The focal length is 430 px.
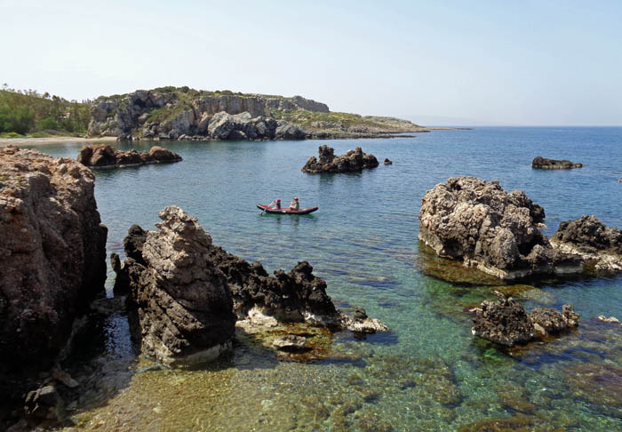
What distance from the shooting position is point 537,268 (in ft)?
86.8

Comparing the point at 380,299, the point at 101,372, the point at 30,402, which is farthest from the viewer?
the point at 380,299

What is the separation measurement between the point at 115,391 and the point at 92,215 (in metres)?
9.37

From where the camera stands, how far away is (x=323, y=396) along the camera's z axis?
48.6 feet

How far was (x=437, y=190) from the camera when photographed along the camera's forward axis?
33.4 metres

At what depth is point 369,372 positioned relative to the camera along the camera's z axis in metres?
16.3

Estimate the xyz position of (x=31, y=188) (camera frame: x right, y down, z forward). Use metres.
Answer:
(-10.47, -1.05, 16.02)

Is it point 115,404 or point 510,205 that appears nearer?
point 115,404

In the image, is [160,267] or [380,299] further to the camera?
[380,299]

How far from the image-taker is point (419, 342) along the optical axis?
18.7 m

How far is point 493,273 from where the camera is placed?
26484 mm

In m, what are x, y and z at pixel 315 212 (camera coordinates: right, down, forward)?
(0.52, -0.33, 45.91)

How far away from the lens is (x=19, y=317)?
13.7m

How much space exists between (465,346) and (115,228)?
2989cm

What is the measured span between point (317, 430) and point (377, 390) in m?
2.95

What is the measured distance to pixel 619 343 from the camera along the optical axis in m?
18.6

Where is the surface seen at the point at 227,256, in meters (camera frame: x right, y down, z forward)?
(-4.45, 2.17, 22.92)

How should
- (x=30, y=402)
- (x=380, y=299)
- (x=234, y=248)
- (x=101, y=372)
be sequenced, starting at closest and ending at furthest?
(x=30, y=402), (x=101, y=372), (x=380, y=299), (x=234, y=248)

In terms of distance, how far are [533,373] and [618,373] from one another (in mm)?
3199

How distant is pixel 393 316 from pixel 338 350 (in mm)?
4526

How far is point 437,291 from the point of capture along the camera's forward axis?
80.0ft

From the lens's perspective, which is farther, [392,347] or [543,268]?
[543,268]

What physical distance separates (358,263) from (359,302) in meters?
6.06
